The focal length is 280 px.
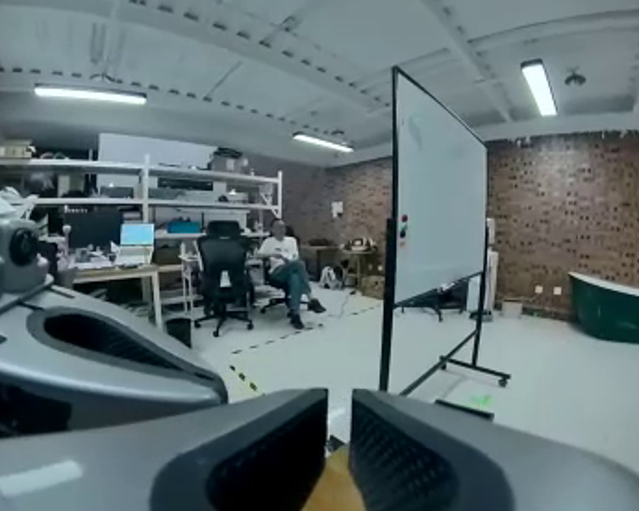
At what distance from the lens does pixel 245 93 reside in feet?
10.89

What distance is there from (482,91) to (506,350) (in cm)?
304.1

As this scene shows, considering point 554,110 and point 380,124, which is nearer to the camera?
point 554,110

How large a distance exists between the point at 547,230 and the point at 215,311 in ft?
13.97

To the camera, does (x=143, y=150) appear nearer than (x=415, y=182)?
No

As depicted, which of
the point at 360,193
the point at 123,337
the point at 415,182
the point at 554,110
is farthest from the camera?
the point at 360,193

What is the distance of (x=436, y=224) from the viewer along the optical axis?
1163 millimetres

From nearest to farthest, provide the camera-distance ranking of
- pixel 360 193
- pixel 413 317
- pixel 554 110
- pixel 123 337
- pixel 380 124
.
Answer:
pixel 123 337 → pixel 554 110 → pixel 413 317 → pixel 380 124 → pixel 360 193

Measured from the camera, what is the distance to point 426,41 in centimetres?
211.1

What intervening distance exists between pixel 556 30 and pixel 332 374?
348.2cm

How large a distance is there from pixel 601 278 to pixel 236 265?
429.0cm

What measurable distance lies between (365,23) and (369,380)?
295.4 centimetres

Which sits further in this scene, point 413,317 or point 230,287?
point 413,317

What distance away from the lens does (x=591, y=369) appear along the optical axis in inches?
64.62

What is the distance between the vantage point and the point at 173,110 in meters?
3.52

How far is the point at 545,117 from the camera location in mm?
2811

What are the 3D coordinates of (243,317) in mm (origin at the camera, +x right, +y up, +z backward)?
(-861, -699, -3083)

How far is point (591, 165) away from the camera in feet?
8.07

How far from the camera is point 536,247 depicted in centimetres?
307.5

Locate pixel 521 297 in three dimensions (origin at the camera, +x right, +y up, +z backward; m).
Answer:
(2.754, -0.587, -3.242)

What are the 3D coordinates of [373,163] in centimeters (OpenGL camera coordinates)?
(93.6, 162.9, -472.1)

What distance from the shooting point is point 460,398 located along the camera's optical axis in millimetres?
1622

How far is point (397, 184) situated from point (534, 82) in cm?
223.3
